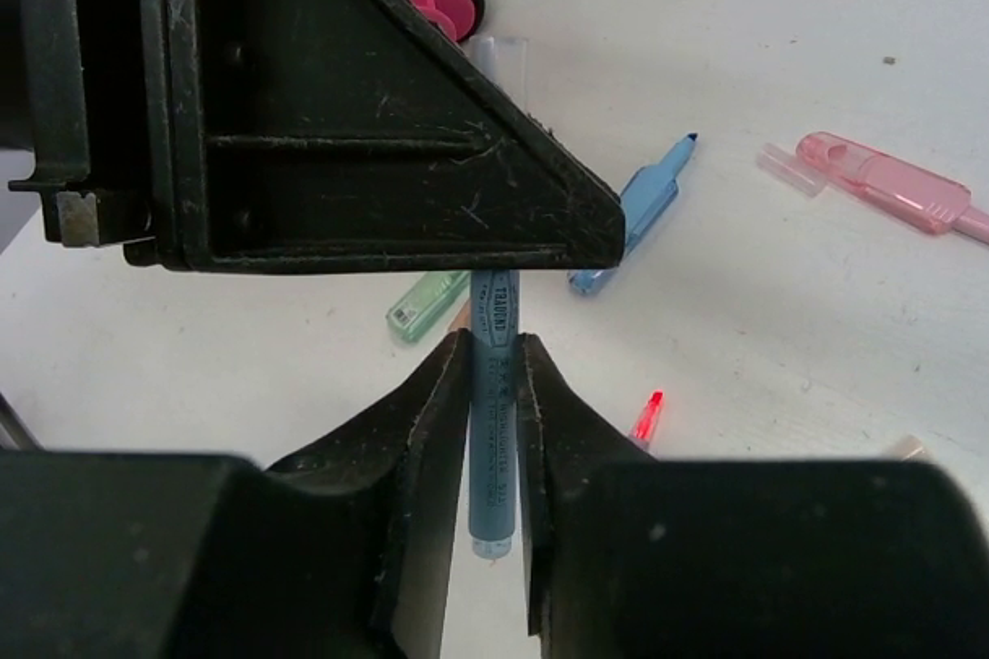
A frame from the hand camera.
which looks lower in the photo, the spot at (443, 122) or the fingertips The fingertips
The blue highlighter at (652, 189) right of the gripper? Yes
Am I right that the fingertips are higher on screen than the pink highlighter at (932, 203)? No
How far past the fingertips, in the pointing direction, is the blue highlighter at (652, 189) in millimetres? 188
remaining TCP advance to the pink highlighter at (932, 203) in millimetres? 137
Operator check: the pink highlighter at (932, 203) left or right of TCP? right
